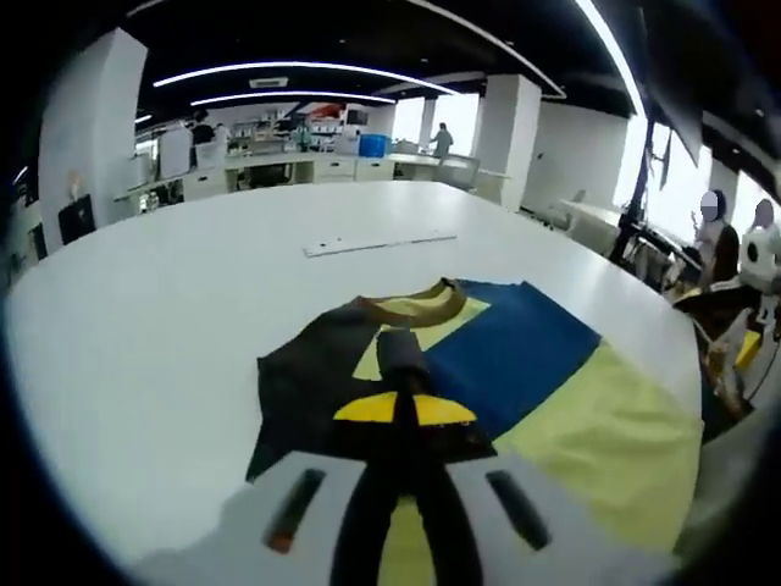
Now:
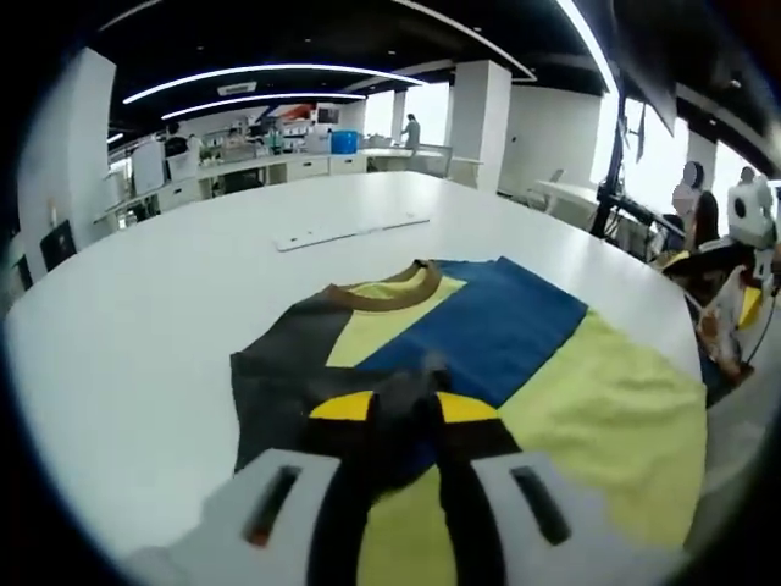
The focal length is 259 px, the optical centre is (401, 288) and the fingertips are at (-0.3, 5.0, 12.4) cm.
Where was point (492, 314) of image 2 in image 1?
[511, 338]
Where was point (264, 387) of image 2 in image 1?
[289, 392]
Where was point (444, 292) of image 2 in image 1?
[468, 313]
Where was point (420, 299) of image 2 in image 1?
[445, 318]
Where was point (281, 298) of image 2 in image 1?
[309, 306]
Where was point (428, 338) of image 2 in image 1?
[451, 358]
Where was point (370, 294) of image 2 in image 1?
[397, 310]
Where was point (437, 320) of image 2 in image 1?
[460, 341]
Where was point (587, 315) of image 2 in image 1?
[600, 346]
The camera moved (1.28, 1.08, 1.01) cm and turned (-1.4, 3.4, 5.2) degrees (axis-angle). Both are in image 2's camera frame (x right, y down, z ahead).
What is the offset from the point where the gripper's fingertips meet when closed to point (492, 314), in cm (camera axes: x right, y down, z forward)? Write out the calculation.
Same point in image 1: (511, 338)
Lens distortion: small
With the camera's turn undone = (511, 338) rotated by (1.4, -3.4, -5.2) degrees = (497, 321)
Shift in y = 321 - 314 = 7 px, too small to triangulate
Depth ≈ 24.6 cm
Right of the camera ≈ 9.0 cm
Down from the camera ≈ 2.5 cm
From the fingertips = (right, down, depth) - fingertips = (9.0, 2.5, 24.6) - (-0.3, 5.0, 12.4) = (9.3, -2.5, 12.2) cm
Between the fingers? no
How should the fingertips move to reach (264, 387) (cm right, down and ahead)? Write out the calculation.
Same point in image 1: (289, 392)
Lens distortion: too large to triangulate
Depth ≈ 15.5 cm
Right of the camera ≈ -9.8 cm
Down from the camera ≈ 7.0 cm
From the fingertips = (right, down, depth) - fingertips = (-9.8, 7.0, 15.5) - (-0.3, 5.0, 12.4) = (-9.5, 2.0, 3.1) cm
Between the fingers? no
